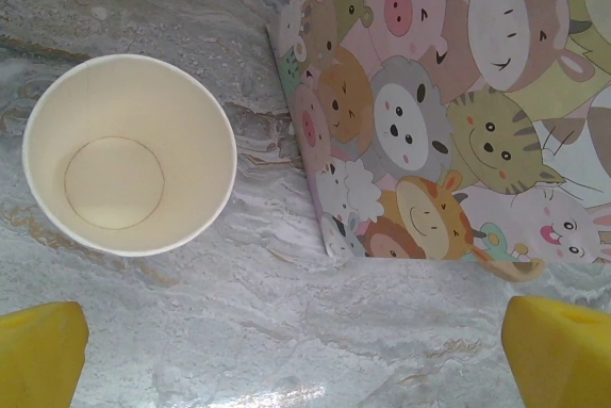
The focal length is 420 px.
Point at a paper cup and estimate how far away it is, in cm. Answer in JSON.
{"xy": [130, 144], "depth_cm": 27.9}
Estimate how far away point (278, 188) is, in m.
0.35
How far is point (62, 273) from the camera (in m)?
0.27
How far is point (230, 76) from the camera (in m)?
0.35
